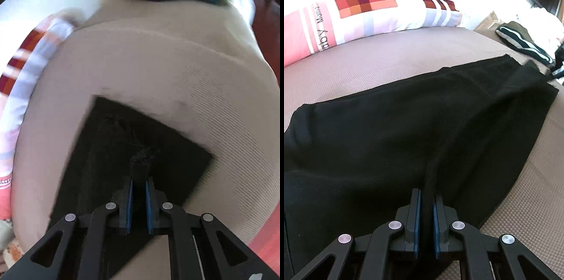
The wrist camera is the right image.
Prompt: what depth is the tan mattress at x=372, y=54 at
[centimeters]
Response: Around 31.2 centimeters.

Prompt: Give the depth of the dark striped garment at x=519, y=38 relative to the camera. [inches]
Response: Estimated at 24.0 inches.

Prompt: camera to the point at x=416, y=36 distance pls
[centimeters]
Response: Roughly 41.3 centimeters.

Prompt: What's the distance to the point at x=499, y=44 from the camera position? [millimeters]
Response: Approximately 507 millimeters.

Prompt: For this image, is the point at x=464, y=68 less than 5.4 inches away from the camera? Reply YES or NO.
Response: NO

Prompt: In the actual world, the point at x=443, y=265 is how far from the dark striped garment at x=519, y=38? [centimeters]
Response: Just about 93.7 centimeters.

